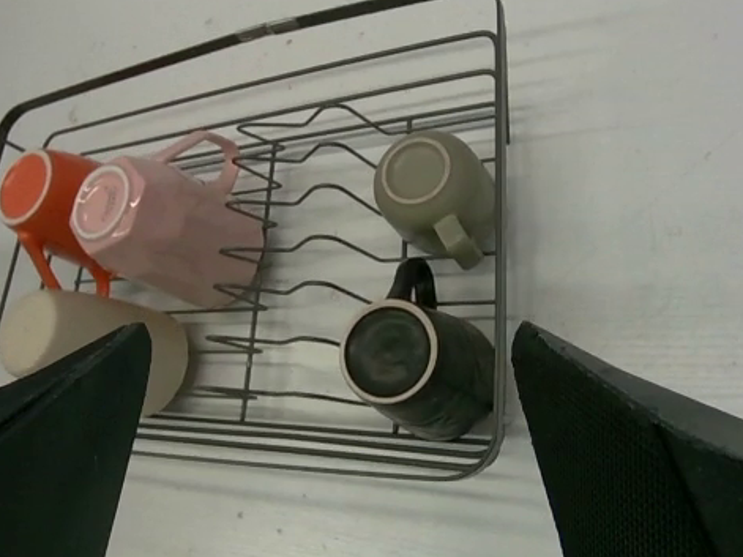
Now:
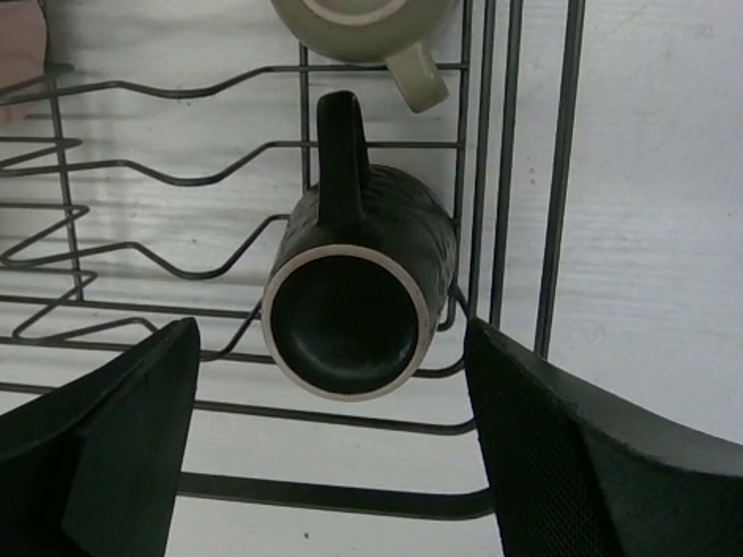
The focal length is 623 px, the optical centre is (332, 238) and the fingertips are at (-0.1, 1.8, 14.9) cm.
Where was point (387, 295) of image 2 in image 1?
[415, 332]
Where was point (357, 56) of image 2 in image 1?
[420, 226]
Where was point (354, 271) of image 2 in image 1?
[395, 318]
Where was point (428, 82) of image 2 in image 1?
[463, 241]
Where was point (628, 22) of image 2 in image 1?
[621, 232]
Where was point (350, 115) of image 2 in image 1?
[423, 272]
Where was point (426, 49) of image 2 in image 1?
[459, 222]
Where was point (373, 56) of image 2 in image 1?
[428, 224]
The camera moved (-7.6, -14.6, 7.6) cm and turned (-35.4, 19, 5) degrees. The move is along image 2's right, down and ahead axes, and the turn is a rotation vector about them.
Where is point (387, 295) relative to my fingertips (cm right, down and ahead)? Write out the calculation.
In image 1: (415, 332)
Lens distortion: small
Corrected for the turn = (415, 332) rotated by (35.4, -19, -5) degrees = (187, -81)
Parallax in y = -81 − 295 = -376 px
Pixels from centre = -81 − 238 = -319 px
Depth = (focal length × move down − pixels from centre × move ahead) ÷ parallax = (623 × (-14.6) − (-319) × 7.6) ÷ (-376) = (-9095.8 − (-2424.4)) ÷ (-376) = -6671.4 ÷ (-376) = 17.7 cm
Right of the camera = (x − centre x) × depth ÷ focal length = (387 − 332) × 17.7 ÷ 623 = 1.6 cm
Down from the camera = (y − centre y) × depth ÷ focal length = (295 − 238) × 17.7 ÷ 623 = 1.6 cm
Offset = (right, down, depth) − fingertips = (1.6, 1.6, 17.7) − (-0.1, 1.8, 14.9) = (1.7, -0.2, 2.8) cm
If I closed now, would that point be between the fingertips? no
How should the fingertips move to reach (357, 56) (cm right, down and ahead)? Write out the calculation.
In image 1: (420, 226)
Lens distortion: small
Corrected for the turn = (420, 226) rotated by (35.4, -19, -5) degrees = (177, -230)
Parallax in y = -230 − 56 = -286 px
Pixels from centre = -230 − 238 = -468 px
Depth = (focal length × move down − pixels from centre × move ahead) ÷ parallax = (623 × (-14.6) − (-468) × 7.6) ÷ (-286) = (-9095.8 − (-3556.8)) ÷ (-286) = -5539 ÷ (-286) = 19.4 cm
Right of the camera = (x − centre x) × depth ÷ focal length = (357 − 332) × 19.4 ÷ 623 = 0.8 cm
Down from the camera = (y − centre y) × depth ÷ focal length = (56 − 238) × 19.4 ÷ 623 = -5.7 cm
Offset = (right, down, depth) − fingertips = (0.8, -5.7, 19.4) − (-0.1, 1.8, 14.9) = (0.9, -7.5, 4.5) cm
If I closed now, would that point be between the fingertips? no
